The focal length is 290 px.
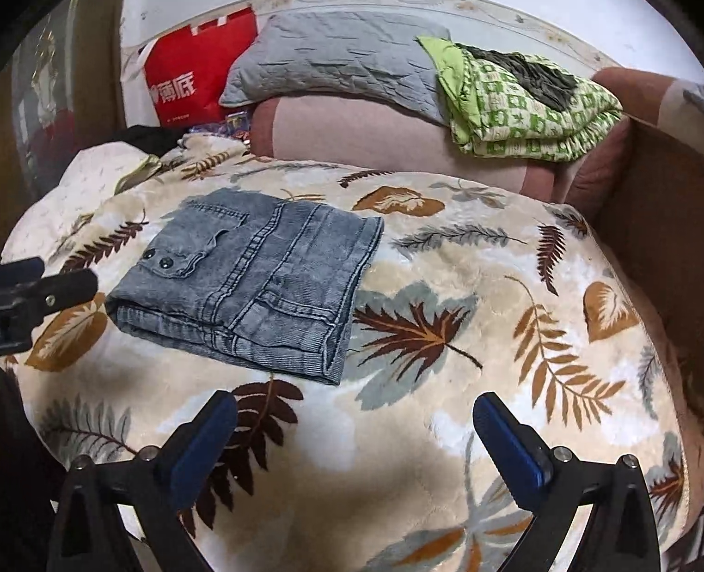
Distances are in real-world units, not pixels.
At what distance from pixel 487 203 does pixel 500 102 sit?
0.22 m

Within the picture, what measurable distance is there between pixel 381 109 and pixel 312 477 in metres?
0.68

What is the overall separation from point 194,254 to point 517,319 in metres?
0.31

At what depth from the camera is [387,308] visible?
10.39 inches

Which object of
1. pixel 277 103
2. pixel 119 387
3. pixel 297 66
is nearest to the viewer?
pixel 119 387

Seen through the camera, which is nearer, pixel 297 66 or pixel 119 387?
pixel 119 387

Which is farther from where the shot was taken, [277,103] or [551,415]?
[277,103]

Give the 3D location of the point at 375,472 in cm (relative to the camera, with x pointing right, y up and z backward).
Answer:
(1.5, -11.9, -15.3)

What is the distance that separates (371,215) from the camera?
1.340ft

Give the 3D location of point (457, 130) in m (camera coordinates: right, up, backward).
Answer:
(0.221, 0.334, -0.510)

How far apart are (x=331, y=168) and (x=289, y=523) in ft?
1.96

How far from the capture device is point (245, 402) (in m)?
0.18

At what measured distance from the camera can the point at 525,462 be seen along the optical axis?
0.196ft

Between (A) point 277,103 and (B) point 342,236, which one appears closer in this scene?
(B) point 342,236

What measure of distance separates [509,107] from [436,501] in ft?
2.06

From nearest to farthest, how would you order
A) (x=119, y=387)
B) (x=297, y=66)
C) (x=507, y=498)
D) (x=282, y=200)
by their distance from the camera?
(x=507, y=498) → (x=119, y=387) → (x=282, y=200) → (x=297, y=66)

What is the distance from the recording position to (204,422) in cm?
7.7

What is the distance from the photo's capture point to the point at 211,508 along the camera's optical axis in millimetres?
122

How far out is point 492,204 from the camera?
487 millimetres

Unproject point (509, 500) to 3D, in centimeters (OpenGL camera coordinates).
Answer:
(11.2, -14.7, -13.4)

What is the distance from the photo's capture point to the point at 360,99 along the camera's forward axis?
56.9 centimetres

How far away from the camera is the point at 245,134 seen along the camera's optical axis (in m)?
0.67

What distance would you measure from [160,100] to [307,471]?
940 millimetres
